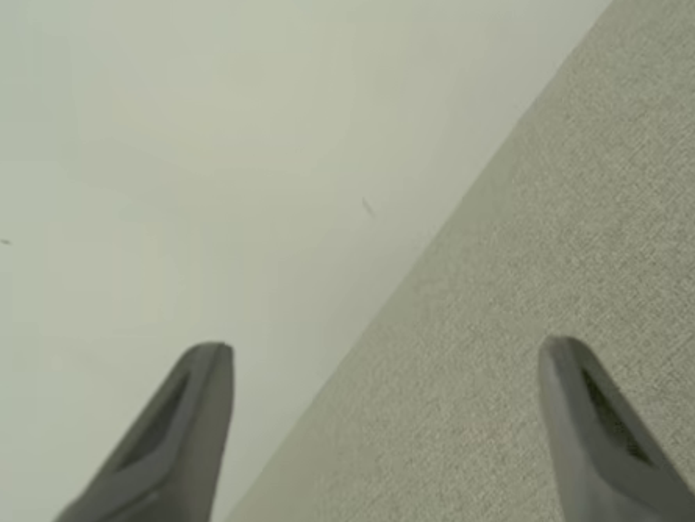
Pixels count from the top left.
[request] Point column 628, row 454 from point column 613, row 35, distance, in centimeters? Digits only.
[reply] 34.5
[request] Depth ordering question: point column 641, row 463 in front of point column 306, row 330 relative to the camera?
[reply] Yes.
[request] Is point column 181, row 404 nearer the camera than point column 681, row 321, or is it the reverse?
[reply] point column 181, row 404
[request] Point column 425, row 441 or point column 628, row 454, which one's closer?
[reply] point column 628, row 454
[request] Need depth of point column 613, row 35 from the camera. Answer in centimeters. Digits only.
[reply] 38.8
